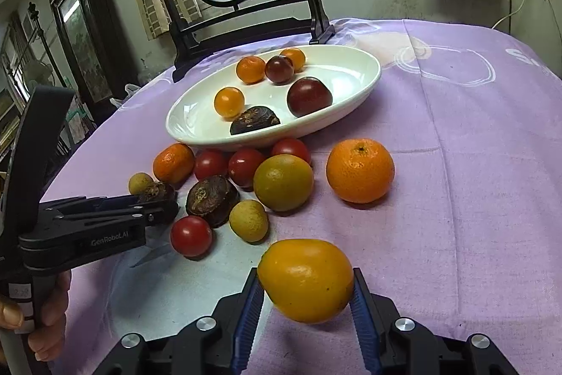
Operator: Is the 20 millimetres opening of the gripper wide enough for the yellow fruit at (306, 276)?
A. Yes
B. No
Robot: B. No
Operator: The yellow fruit at (306, 276) is staying where it is; to get the white plate at (348, 70) there, must it go farther from the camera or closer to it?
A. farther
B. closer
Robot: B. closer
Operator: Considering only the image's vertical axis, to reach the yellow fruit at (306, 276), which way does the white plate at (348, 70) need to move?
A. down
B. up
Robot: A. down
